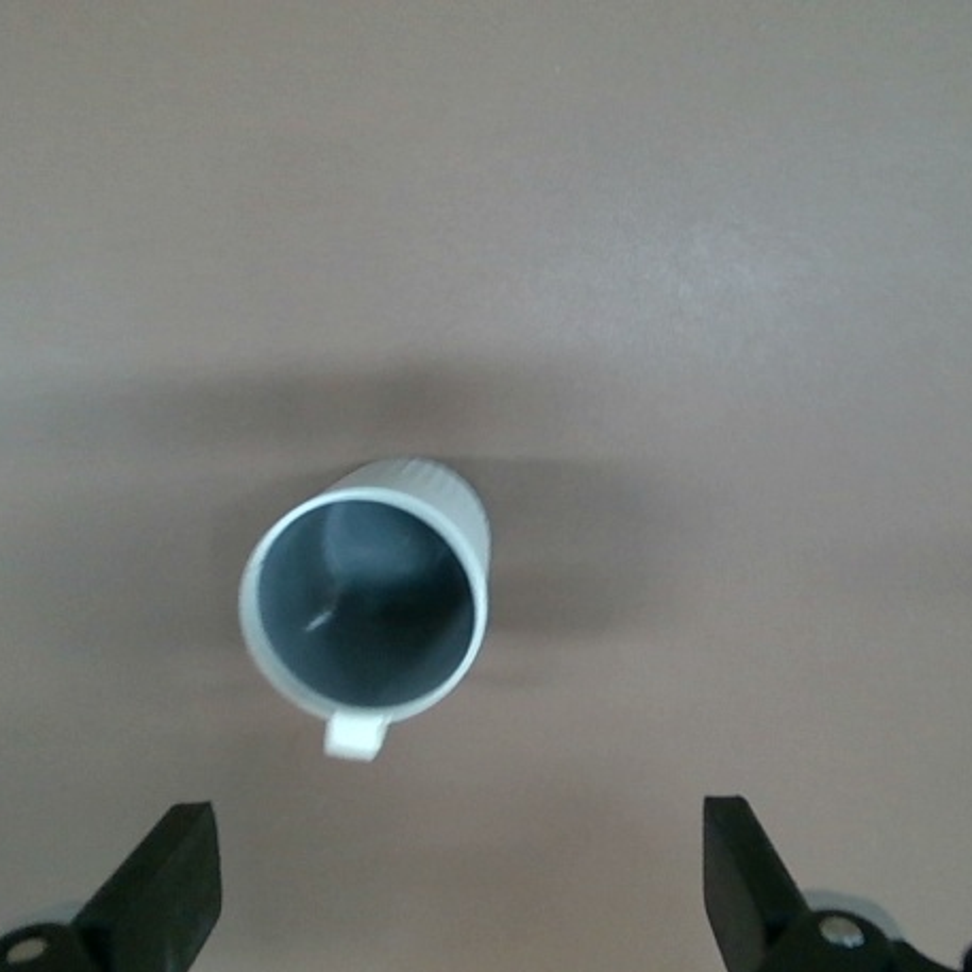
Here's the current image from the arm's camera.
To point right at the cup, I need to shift 0.056 meters to the left and 0.002 meters up.
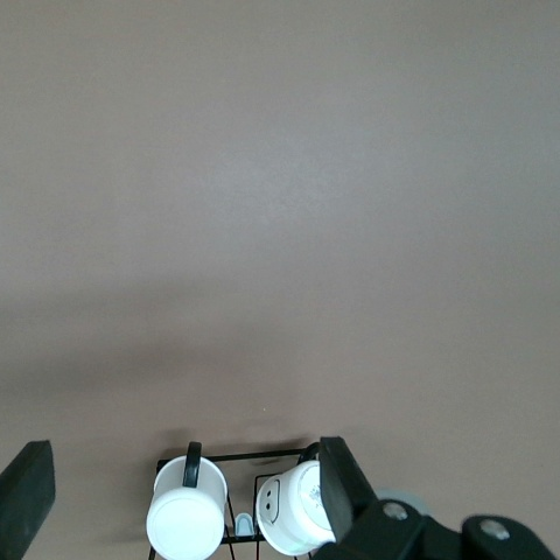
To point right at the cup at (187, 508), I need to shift 0.020 meters to the left and 0.231 meters down.
